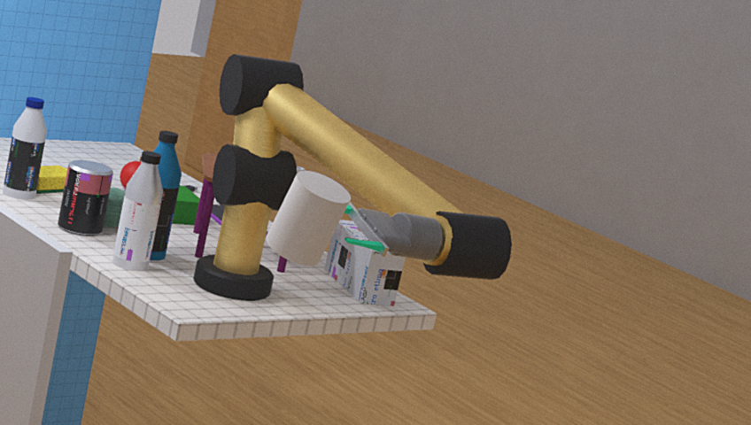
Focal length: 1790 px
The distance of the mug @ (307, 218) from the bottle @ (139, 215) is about forty-three centimetres.
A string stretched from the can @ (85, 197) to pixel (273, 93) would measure thirty-eight centimetres.
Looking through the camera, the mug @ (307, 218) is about two hundred forty-four centimetres away.
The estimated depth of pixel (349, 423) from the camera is four hundred fourteen centimetres.
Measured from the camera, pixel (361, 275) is two hundred eighty-nine centimetres away.
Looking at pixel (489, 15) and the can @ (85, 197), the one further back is pixel (489, 15).
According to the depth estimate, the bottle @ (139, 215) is two hundred seventy-seven centimetres from the camera.
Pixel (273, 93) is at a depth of two hundred seventy-four centimetres.
